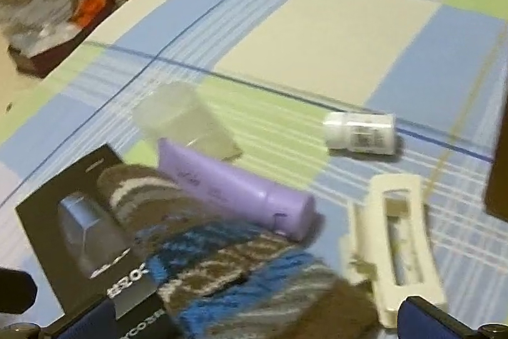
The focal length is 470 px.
The breadth of the small white bottle located at [345, 130] is about 2.5 centimeters.
Comparing the striped knitted sock and the small white bottle located at [345, 130], the more distant object is the small white bottle.
The true length of the small white bottle located at [345, 130], not its pixel size, is 4.7 centimeters.
The small white bottle located at [345, 130] lies at a distance from the striped knitted sock located at [258, 307] of about 14.4 centimeters.
